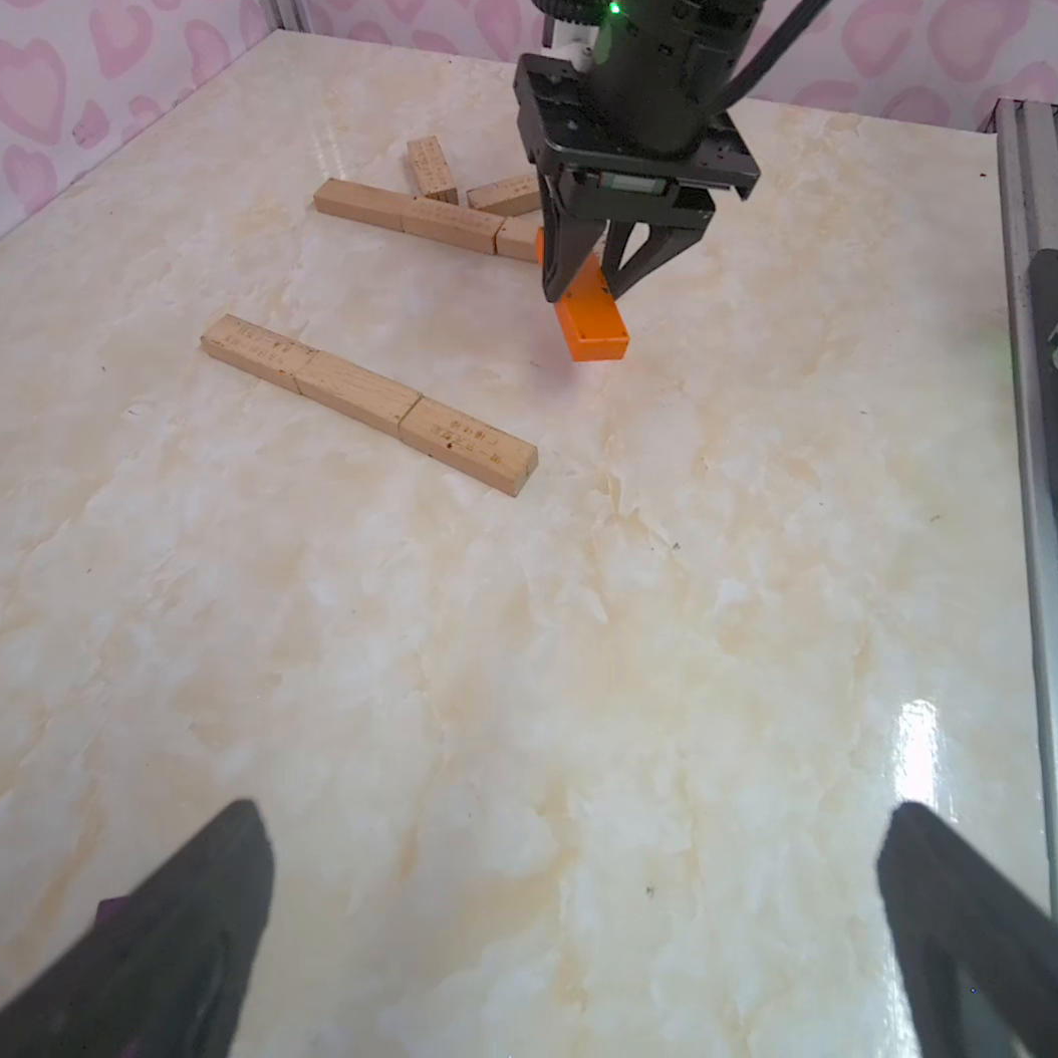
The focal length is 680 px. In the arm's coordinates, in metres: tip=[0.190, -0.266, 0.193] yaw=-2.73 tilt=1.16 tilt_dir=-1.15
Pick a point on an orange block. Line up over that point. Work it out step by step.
Orange block: pixel (596, 322)
Where the gripper would land: (589, 963)
Offset right in the picture ≈ 0.008 m
Offset up in the picture ≈ 0.253 m
Picture right, in the arm's axes = (cos(yaw), sin(yaw)) = (cos(-2.73), sin(-2.73)) = (-0.916, -0.400)
Picture up, in the arm's axes = (-sin(yaw), cos(yaw)) = (0.400, -0.916)
Move = offset right × picture right + offset up × picture up = 0.008 × (-0.916, -0.400) + 0.253 × (0.400, -0.916) = (0.094, -0.235) m
Target = tip + move = (0.190, -0.266) + (0.094, -0.235) = (0.284, -0.501) m
Length of the move = √(0.094² + (-0.235)²) = 0.253 m
Lined up already (within 0.02 m)? 0.253 ≥ 0.02, so no
